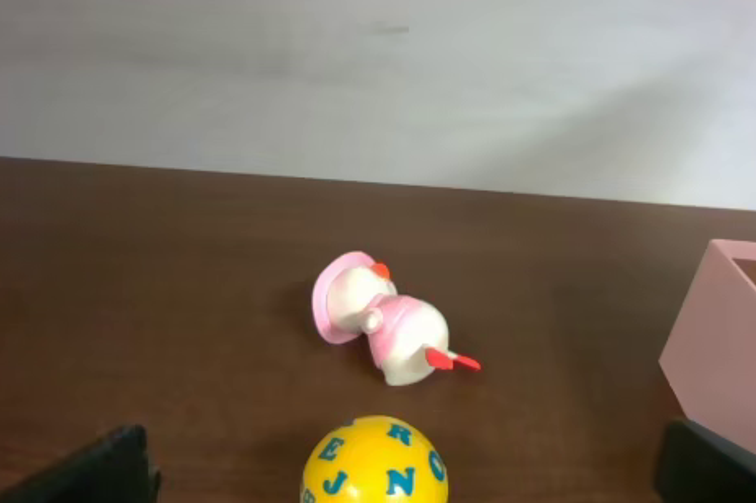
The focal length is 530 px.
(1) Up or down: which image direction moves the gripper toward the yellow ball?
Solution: Down
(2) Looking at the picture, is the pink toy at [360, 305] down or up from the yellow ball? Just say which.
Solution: Up
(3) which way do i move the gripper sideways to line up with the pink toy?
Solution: Left
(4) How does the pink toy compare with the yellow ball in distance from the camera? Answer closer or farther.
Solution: Farther
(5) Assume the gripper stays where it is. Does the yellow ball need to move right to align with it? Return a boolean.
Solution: True
